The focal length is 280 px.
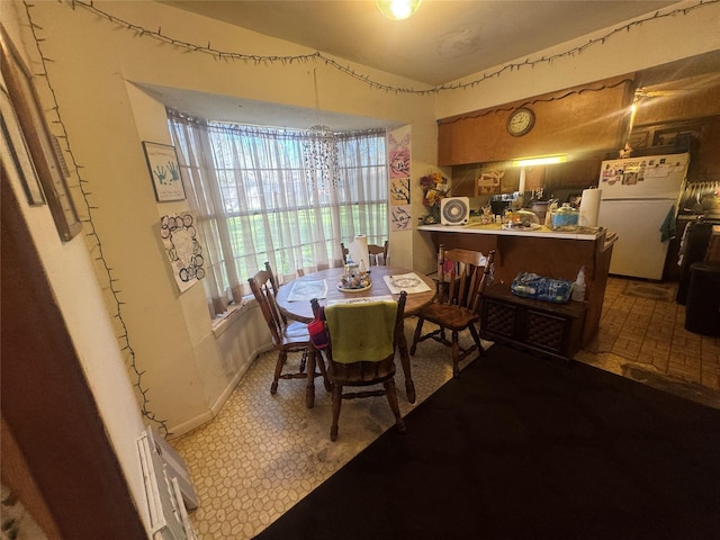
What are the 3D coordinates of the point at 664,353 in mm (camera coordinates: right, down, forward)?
(2472, 681, 2240)

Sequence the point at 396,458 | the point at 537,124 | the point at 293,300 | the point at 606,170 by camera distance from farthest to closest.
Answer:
1. the point at 606,170
2. the point at 537,124
3. the point at 293,300
4. the point at 396,458

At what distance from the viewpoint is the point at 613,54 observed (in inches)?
83.4

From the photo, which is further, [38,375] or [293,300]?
[293,300]

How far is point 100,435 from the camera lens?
1.64 feet

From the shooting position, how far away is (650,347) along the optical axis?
7.68ft

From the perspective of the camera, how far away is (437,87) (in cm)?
304

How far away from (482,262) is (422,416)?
1.24m

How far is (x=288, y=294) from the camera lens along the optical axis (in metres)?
2.04

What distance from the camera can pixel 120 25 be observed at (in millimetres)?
1359

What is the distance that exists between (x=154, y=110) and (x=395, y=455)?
235 cm

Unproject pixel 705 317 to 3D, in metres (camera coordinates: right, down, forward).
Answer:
(3.06, 0.42, 2.44)

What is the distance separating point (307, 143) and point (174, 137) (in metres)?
0.96

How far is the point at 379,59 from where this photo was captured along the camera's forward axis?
2355 mm

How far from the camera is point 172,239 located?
63.6 inches

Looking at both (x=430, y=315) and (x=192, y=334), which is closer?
(x=192, y=334)

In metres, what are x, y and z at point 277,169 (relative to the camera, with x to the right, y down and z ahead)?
(-0.77, -0.93, 2.56)

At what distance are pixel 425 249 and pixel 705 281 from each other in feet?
8.04

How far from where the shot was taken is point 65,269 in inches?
26.7

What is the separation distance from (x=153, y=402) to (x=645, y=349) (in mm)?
3687

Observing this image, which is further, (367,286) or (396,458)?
(367,286)

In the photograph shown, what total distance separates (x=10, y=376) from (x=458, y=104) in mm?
3587

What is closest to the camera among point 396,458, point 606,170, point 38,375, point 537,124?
point 38,375
